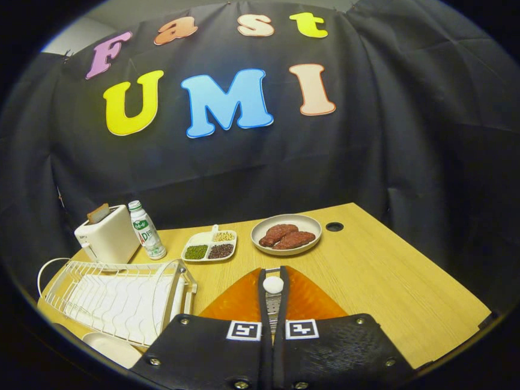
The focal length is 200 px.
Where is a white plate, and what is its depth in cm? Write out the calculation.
Pixel: (307, 225)
Endpoints: (251, 234), (320, 234)
Size in the image = 320 - 251 = 69 px
True size ≈ 19.1 cm
Depth = focal length · true size / size in the image = 200 · 19.1 / 69 = 55.4 cm
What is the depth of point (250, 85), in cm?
72.7
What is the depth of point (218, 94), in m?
0.704
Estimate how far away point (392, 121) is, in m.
0.782
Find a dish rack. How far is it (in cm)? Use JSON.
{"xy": [142, 300], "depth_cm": 28.0}
